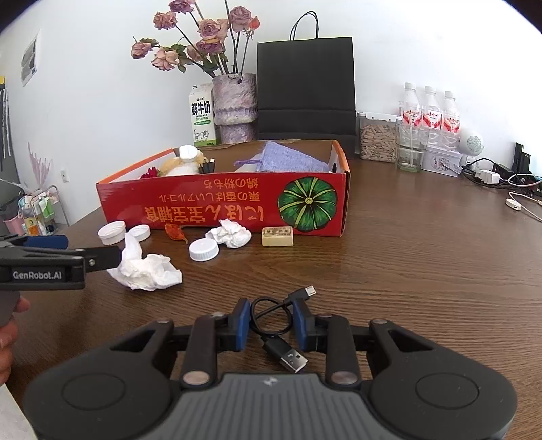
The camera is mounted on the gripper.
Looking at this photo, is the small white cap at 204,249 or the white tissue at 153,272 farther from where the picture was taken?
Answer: the small white cap
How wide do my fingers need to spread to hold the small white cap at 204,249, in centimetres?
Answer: 2.9cm
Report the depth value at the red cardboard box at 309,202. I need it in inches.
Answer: 9.7in
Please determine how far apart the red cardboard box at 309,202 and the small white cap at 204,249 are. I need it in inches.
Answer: 4.5in
